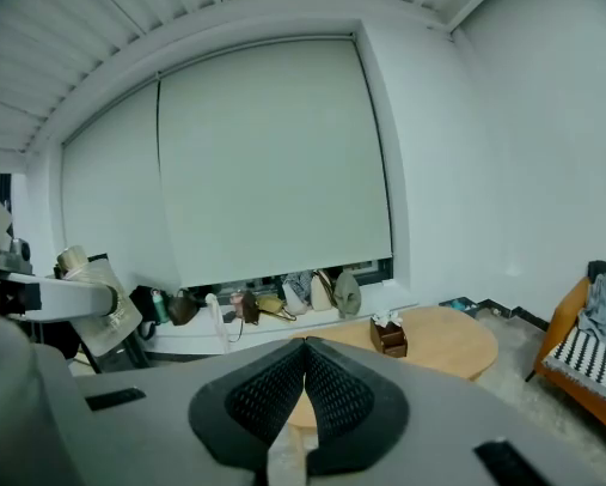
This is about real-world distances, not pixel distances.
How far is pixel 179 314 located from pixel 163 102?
5.884ft

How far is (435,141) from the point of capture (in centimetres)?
100.5

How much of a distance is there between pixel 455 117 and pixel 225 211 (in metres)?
1.924

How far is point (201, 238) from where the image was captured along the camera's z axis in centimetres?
127.1

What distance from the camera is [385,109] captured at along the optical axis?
1.049 meters

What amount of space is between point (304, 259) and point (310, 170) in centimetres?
63.9

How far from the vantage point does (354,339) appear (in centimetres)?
74.8

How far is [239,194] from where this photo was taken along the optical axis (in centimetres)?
123.7

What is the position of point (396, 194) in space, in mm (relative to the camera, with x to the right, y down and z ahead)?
(661, -346, 1174)

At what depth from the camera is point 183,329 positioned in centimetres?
118.6

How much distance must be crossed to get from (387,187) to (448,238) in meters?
0.590

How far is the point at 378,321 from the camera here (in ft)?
2.171

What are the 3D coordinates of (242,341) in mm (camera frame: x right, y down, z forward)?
(-450, 723, 1196)

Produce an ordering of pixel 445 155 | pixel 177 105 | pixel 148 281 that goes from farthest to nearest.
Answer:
pixel 148 281 → pixel 177 105 → pixel 445 155

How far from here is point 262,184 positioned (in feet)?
4.048

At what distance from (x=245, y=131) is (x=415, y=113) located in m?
1.229

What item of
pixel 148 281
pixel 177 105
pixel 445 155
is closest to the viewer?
pixel 445 155

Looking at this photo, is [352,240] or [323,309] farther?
[352,240]

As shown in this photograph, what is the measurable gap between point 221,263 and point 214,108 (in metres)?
1.220

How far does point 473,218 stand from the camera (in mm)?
1058

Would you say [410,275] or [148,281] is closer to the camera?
[410,275]

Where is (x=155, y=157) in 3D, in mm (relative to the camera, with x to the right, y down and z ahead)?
(-1221, -708, 1182)

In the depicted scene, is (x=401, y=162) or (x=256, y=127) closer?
(x=401, y=162)
